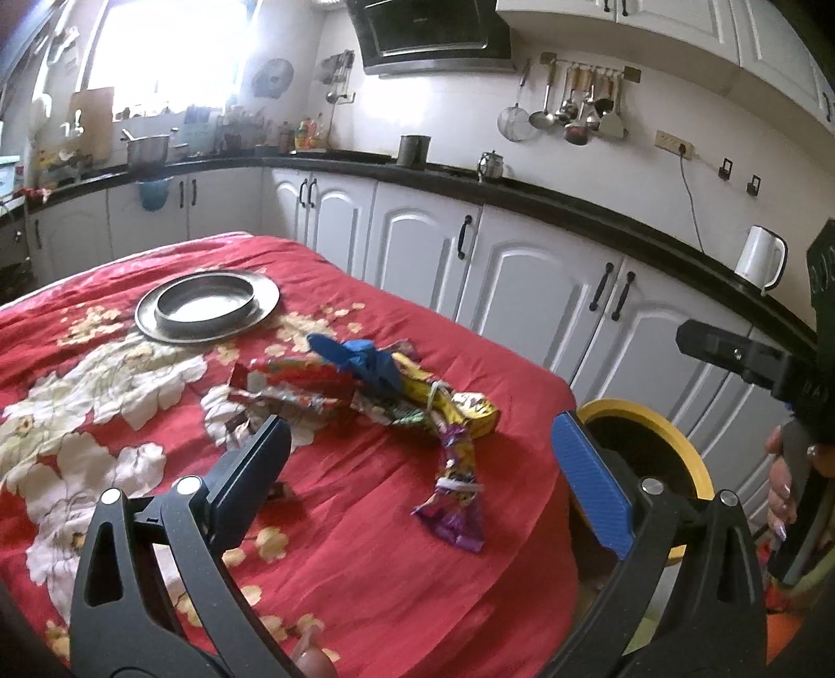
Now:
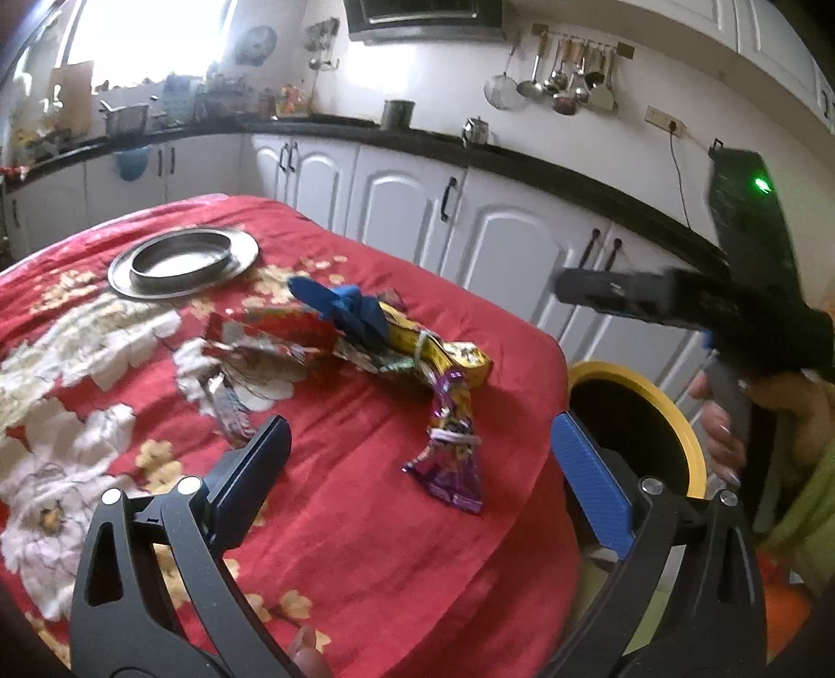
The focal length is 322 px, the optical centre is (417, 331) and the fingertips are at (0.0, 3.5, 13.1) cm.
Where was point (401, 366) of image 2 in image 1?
[412, 420]
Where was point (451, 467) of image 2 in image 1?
[455, 511]
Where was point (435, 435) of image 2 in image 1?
[441, 484]
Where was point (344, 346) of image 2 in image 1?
[360, 399]
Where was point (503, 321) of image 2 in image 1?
[514, 366]
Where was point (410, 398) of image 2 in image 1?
[421, 447]
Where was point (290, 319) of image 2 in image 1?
[310, 371]
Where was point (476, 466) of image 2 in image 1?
[479, 509]
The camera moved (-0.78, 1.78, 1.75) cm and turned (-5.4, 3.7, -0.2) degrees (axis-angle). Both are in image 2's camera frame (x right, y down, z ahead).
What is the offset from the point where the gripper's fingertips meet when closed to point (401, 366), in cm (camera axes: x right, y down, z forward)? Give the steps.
In image 1: (412, 420)
Lens distortion: too large to triangulate
Depth by eye ≈ 20.3 cm
Right of the camera = (x − centre x) × depth ÷ focal length = (401 − 417) × 20.3 ÷ 322 = -1.0 cm
Down from the camera = (y − centre y) × depth ÷ focal length = (366 − 331) × 20.3 ÷ 322 = 2.2 cm
From the fingertips = (right, down, depth) − fingertips = (-1.0, 2.2, 20.3) − (0.0, 3.5, 13.1) = (-1.0, -1.3, 7.2) cm
Between the fingers? no
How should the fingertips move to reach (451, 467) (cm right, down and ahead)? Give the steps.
In image 1: (455, 511)
Lens distortion: too large to triangulate
Depth by eye ≈ 16.6 cm
Right of the camera ≈ 1.9 cm
Down from the camera ≈ 7.5 cm
From the fingertips = (right, down, depth) − fingertips = (1.9, 7.5, 16.6) − (0.0, 3.5, 13.1) = (1.9, 4.0, 3.5) cm
Between the fingers? no
